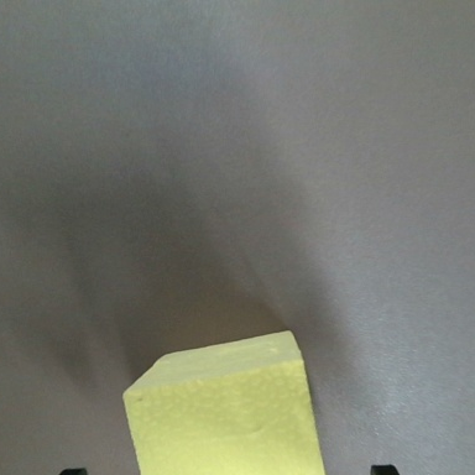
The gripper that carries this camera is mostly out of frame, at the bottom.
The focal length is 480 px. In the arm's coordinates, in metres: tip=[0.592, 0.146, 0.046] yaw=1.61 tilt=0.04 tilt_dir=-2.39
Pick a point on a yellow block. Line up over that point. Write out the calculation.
Yellow block: pixel (219, 415)
Spot straight below the gripper: (231, 473)
Error right in the image ≈ -0.002 m
Error up in the image ≈ 0.026 m
Image right, in the arm's axes = (cos(yaw), sin(yaw)) = (cos(1.61), sin(1.61)) = (-0.039, 0.999)
Image up, in the arm's axes = (-sin(yaw), cos(yaw)) = (-0.999, -0.039)
Move = error right · image right + error up · image up = -0.002 · (-0.039, 0.999) + 0.026 · (-0.999, -0.039) = (-0.026, -0.003) m
Target = tip + move = (0.592, 0.146) + (-0.026, -0.003) = (0.566, 0.143) m
Length of the move = √((-0.026)² + (-0.003)²) = 0.026 m
Lined up before moving (within 0.02 m)? 0.026 ≥ 0.02, so no
